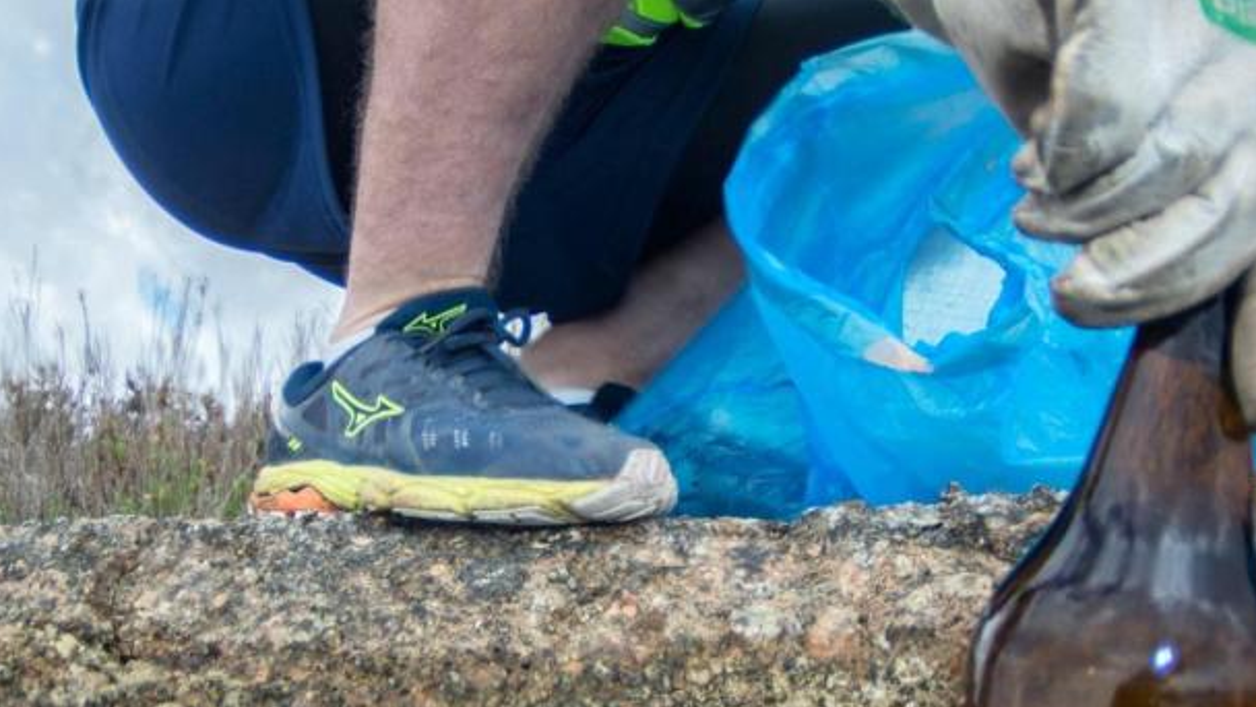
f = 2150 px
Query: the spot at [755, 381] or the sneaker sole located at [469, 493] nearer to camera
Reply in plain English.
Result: From the camera's viewpoint, the closer of the spot at [755, 381] and the sneaker sole located at [469, 493] is the sneaker sole located at [469, 493].
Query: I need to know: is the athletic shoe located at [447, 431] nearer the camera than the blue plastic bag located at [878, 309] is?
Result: Yes
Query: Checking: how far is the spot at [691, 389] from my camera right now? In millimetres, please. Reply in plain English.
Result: The spot at [691, 389] lies at roughly 1730 millimetres from the camera.
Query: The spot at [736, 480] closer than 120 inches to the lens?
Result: Yes
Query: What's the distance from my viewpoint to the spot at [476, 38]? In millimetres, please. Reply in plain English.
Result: Seen from the camera, the spot at [476, 38] lies at a depth of 1393 millimetres.
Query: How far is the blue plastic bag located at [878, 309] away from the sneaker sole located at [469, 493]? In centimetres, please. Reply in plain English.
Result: In the real scene, the blue plastic bag located at [878, 309] and the sneaker sole located at [469, 493] are separated by 47.0 centimetres, point to point.
